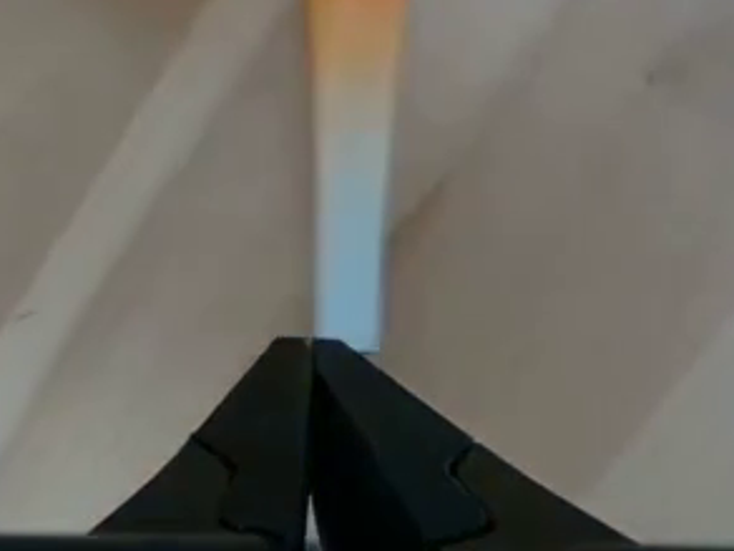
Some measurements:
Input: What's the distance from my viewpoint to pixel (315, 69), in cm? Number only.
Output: 12.8
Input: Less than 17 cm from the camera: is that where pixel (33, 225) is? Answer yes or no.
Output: yes
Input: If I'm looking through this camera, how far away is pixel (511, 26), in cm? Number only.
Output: 13.1
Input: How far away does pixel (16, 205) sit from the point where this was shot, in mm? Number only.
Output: 131
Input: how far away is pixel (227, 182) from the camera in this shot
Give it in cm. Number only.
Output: 13.2
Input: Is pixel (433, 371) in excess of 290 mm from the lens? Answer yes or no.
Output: no
